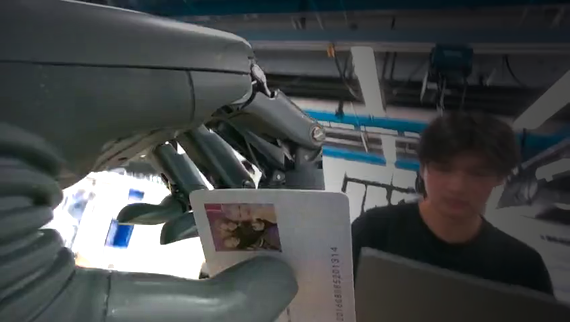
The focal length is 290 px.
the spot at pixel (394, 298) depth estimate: 12.8 inches
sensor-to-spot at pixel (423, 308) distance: 12.3 inches
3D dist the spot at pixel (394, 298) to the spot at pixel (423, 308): 1.2 inches
